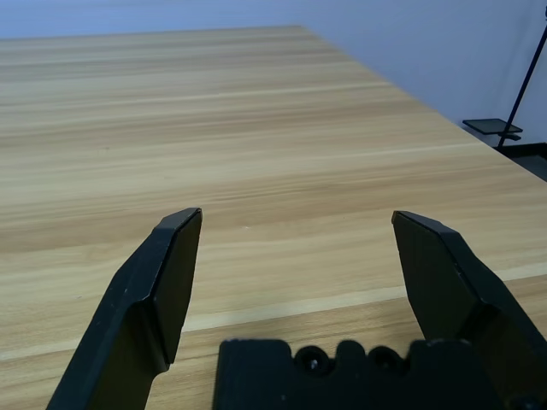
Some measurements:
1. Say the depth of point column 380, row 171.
Somewhere near 28.6 cm.
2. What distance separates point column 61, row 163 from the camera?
I'd say 33.4 cm.
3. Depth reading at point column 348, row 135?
Roughly 34.5 cm.
